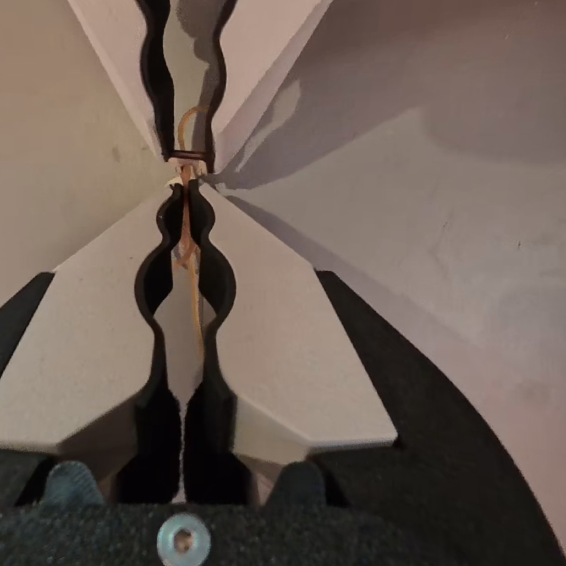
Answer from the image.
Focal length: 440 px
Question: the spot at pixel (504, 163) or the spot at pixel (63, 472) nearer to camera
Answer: the spot at pixel (63, 472)

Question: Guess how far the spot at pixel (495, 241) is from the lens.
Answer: 162 millimetres

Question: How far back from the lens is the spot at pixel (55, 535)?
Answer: 49 millimetres

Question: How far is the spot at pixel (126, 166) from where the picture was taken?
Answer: 164 millimetres

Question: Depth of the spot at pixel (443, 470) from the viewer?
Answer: 70 millimetres

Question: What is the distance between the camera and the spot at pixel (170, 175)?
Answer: 164 millimetres

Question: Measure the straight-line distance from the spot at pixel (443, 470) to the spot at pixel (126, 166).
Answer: 145 millimetres

